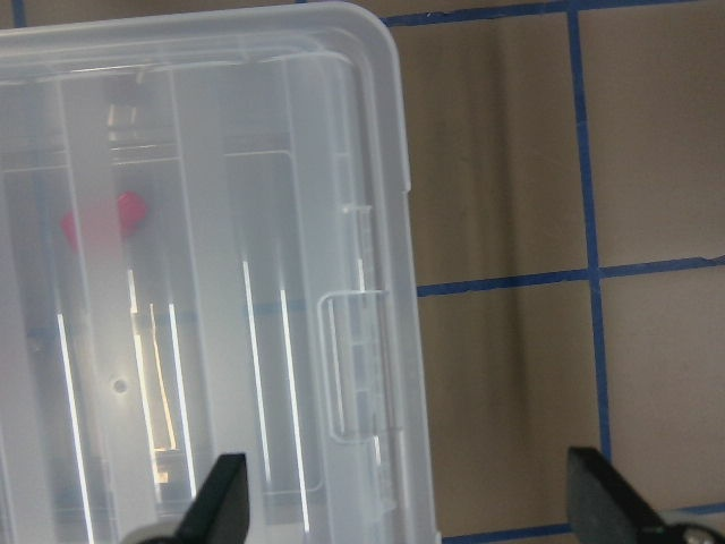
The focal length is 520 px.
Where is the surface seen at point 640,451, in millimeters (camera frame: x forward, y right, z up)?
(495, 257, -174)

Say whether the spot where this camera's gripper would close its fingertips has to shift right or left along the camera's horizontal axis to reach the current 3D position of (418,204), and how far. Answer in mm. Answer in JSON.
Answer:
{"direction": "right", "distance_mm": 34}

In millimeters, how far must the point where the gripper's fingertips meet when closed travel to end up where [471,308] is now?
332

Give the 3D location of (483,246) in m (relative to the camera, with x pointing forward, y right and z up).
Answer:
(0.477, 0.104, 0.020)

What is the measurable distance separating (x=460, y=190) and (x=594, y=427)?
25.6 cm

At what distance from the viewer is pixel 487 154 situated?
471 millimetres

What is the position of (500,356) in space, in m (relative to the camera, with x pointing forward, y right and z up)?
(0.484, 0.121, -0.081)

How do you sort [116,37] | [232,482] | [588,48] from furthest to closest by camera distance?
[588,48] → [116,37] → [232,482]

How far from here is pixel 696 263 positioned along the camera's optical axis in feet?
1.590

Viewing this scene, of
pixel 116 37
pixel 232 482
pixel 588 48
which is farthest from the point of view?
pixel 588 48

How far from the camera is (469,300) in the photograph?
18.88 inches

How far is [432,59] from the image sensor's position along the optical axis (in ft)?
1.520

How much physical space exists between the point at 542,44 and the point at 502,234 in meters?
0.172

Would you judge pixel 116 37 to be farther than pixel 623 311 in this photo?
No

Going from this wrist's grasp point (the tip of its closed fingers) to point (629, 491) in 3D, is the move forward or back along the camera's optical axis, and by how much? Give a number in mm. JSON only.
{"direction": "back", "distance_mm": 39}

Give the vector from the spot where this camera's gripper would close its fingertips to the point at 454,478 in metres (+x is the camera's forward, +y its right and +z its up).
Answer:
(0.331, 0.069, -0.137)

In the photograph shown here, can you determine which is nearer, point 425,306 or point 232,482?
point 232,482

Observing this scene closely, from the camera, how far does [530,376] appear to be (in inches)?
19.15

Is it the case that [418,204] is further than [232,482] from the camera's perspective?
Yes

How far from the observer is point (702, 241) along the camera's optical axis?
0.484 m

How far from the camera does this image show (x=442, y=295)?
478mm

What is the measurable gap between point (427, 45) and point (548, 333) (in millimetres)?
282

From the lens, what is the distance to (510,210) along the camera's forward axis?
1.559ft

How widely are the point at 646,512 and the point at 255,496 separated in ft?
1.187

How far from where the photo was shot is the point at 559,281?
0.481 meters

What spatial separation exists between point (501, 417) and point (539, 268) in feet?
0.471

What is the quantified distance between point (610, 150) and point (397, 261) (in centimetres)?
28.6
